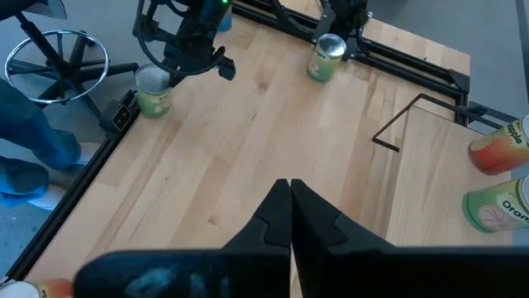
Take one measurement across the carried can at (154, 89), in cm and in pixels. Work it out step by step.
Actual size ≈ 6.0 cm
Opposite edges: (138, 91), (170, 89)
Size in the image = √((170 − 138)² + (91 − 89)²) = 32 px
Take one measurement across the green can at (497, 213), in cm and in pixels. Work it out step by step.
Actual size ≈ 6.4 cm
Opposite edges: (494, 186), (500, 230)
Size in the image = √((500 − 494)² + (230 − 186)²) = 44 px
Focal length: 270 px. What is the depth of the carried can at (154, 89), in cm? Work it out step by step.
Depth = focal length × actual size / size in the image = 270 × 6.0 / 32 = 50.6 cm
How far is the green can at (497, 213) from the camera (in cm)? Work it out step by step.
Depth = focal length × actual size / size in the image = 270 × 6.4 / 44 = 39.3 cm
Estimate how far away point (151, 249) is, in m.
0.480
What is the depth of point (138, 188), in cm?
52.1
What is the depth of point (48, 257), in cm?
45.5
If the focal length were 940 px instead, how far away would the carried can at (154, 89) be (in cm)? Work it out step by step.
Depth = focal length × actual size / size in the image = 940 × 6.0 / 32 = 176.2 cm
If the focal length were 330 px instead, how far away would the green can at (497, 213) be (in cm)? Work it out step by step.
Depth = focal length × actual size / size in the image = 330 × 6.4 / 44 = 48.0 cm
